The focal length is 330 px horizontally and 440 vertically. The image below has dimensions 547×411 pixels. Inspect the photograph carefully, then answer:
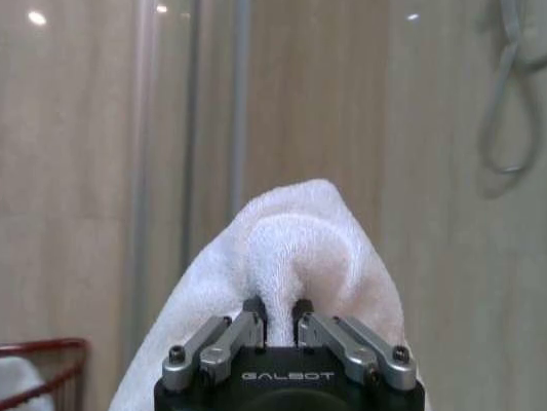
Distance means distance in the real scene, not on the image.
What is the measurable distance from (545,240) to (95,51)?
104.7cm

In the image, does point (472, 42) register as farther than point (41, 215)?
Yes

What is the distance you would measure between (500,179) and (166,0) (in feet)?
2.863

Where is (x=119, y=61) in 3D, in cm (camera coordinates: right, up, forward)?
(-35.0, 24.6, 73.6)

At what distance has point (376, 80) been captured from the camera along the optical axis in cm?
113.6

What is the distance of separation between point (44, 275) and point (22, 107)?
262 mm

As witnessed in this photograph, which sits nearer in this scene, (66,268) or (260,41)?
(66,268)

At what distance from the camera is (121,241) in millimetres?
737

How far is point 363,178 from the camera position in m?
1.119

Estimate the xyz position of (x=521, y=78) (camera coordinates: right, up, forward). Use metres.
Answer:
(0.591, 0.227, 0.812)

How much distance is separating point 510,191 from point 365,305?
805 mm

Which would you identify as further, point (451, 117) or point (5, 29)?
point (451, 117)

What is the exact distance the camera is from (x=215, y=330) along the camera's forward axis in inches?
5.79

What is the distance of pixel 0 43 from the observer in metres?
0.630

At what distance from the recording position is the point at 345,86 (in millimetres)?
1074

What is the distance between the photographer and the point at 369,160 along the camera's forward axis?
1132 mm

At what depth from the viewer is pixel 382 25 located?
3.743 ft

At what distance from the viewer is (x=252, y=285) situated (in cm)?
19.9

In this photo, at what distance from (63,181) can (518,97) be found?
105.4cm

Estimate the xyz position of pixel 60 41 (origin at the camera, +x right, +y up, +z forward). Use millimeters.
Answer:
(-452, 260, 678)

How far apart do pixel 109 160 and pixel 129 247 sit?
0.499ft
